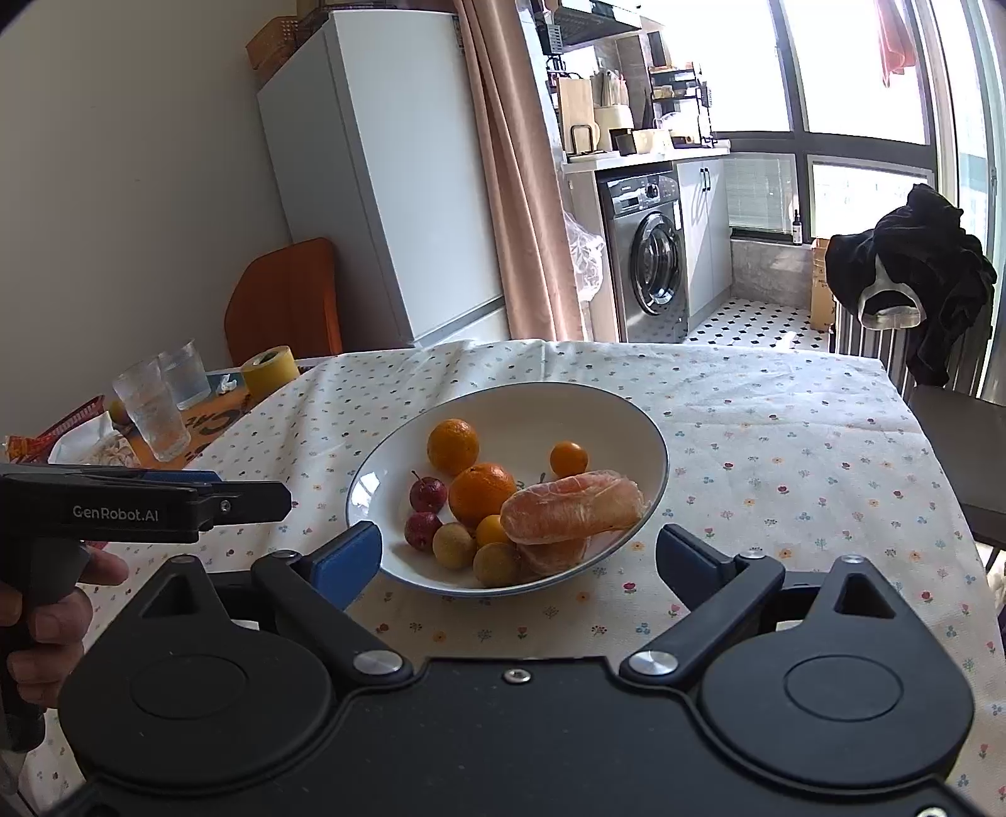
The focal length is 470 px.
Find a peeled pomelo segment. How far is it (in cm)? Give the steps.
Position in the image: (581, 506)
Opposite edges: (501, 524), (641, 492)
Apparent size = sqrt((641 - 501)^2 + (524 - 492)^2) = 144 px
Physical size: about 7.4 cm
Distance = focal length * physical size / apparent size = 470 * 7.4 / 144 = 24.2 cm
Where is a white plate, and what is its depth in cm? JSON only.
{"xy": [519, 421], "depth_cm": 36.8}
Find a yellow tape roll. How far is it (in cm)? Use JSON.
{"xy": [270, 370], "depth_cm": 57.3}
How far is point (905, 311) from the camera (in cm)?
76.0
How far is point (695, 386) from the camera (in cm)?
40.5
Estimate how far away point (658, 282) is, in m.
1.865
